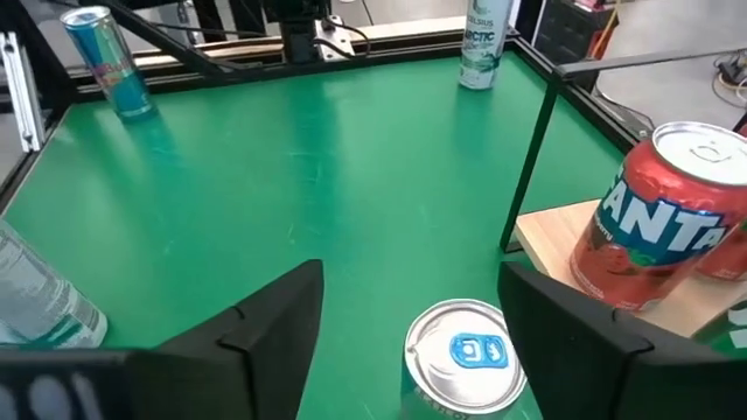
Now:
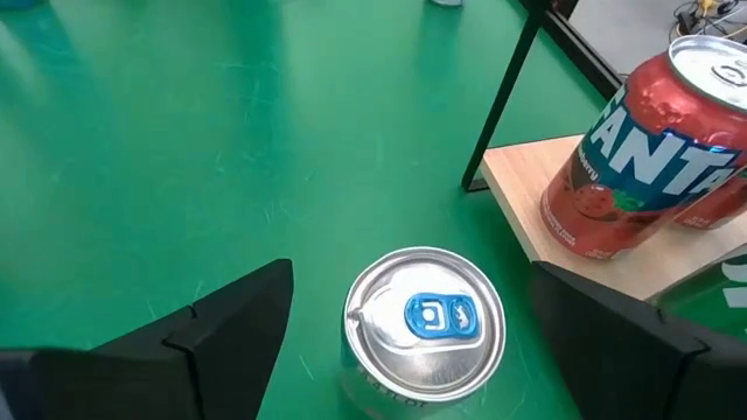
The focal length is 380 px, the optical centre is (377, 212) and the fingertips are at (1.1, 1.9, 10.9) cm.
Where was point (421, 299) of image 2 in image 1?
[461, 338]
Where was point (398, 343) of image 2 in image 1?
[445, 371]
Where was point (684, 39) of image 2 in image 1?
[664, 126]
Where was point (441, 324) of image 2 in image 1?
[478, 357]
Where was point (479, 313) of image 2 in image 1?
[507, 348]
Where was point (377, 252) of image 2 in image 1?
[425, 304]
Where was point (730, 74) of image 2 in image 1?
[706, 152]
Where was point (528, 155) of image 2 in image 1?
[557, 219]
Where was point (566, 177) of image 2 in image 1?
[588, 239]
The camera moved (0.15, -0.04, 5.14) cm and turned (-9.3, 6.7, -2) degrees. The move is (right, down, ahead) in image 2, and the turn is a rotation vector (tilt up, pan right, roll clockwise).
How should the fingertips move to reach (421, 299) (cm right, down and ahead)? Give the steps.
Match in image 1: (461, 338)
Lens distortion: small
With the camera's turn undone = (461, 338) rotated by (9.3, -6.7, 2) degrees = (410, 273)
Shift in y = 273 - 299 = -26 px
Pixels from centre = 273 - 212 = 61 px
Depth = (focal length · move down - pixels from centre · move ahead) / shift = (380 · (-0.04) - 61 · 5.14) / (-26) = (-15.2 - 313.54) / (-26) = -328.74 / (-26) = 12.6 cm
Right of the camera = (x - centre x) · depth / focal length = (421 - 377) · 12.6 / 380 = 1.5 cm
Down from the camera = (y - centre y) · depth / focal length = (299 - 212) · 12.6 / 380 = 2.9 cm
Offset = (right, down, depth) - fingertips = (1.5, 2.9, 12.6) - (1.1, 1.9, 10.9) = (0.4, 1.0, 1.7) cm
If I closed now, would that point be between the fingertips? maybe
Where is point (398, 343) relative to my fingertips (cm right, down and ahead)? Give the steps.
Match in image 1: (445, 371)
Lens distortion: small
With the camera's turn undone = (445, 371) rotated by (9.3, -6.7, 2) degrees = (393, 302)
Shift in y = 302 - 343 = -41 px
Pixels from centre = 302 - 212 = 90 px
Depth = (focal length · move down - pixels from centre · move ahead) / shift = (380 · (-0.04) - 90 · 5.14) / (-41) = (-15.2 - 462.6) / (-41) = -477.8 / (-41) = 11.7 cm
Right of the camera = (x - centre x) · depth / focal length = (398 - 377) · 11.7 / 380 = 0.6 cm
Down from the camera = (y - centre y) · depth / focal length = (343 - 212) · 11.7 / 380 = 4.0 cm
Offset = (right, down, depth) - fingertips = (0.6, 4.0, 11.7) - (1.1, 1.9, 10.9) = (-0.5, 2.1, 0.8) cm
If I closed now, would that point be between the fingertips? no
